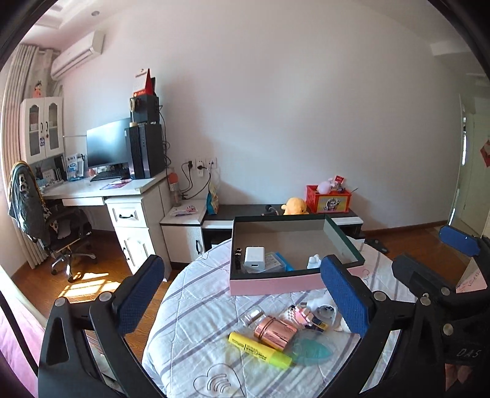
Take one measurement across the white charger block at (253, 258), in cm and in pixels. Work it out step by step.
True span ≈ 3.9 cm
Edges: (244, 258), (264, 258)
Span in pixels = 264 − 244 = 20 px
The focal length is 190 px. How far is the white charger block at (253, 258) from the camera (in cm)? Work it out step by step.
Depth = focal length × true span / span in pixels = 190 × 3.9 / 20 = 37.0 cm
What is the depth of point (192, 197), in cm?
151.9
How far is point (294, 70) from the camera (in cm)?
118.0
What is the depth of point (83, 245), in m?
1.376
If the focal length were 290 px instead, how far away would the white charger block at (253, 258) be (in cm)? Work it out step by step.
Depth = focal length × true span / span in pixels = 290 × 3.9 / 20 = 56.5 cm
